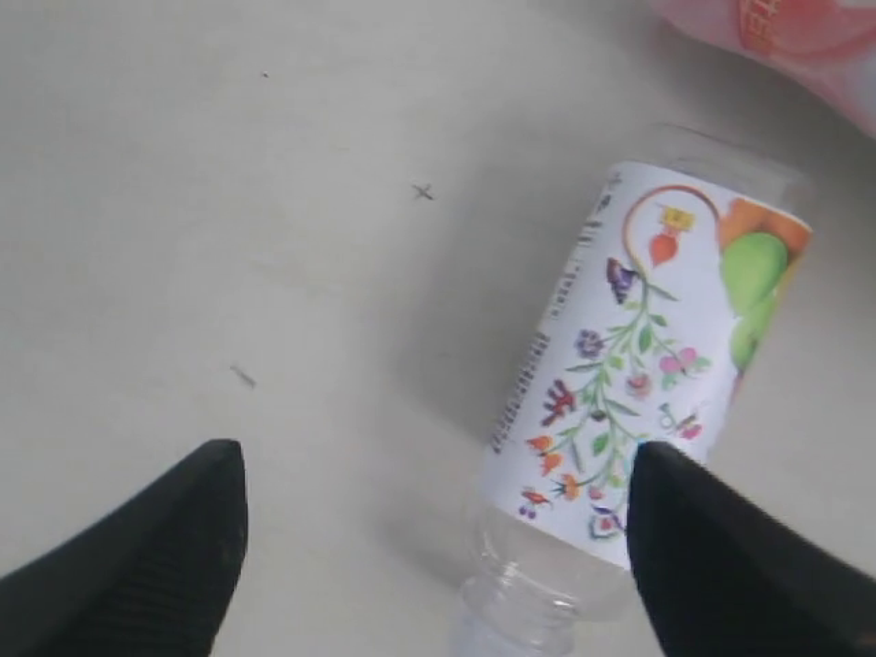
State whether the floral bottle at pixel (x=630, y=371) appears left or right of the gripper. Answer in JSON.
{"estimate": "right"}
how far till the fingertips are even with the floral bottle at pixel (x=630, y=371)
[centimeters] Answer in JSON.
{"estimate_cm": 6.7}
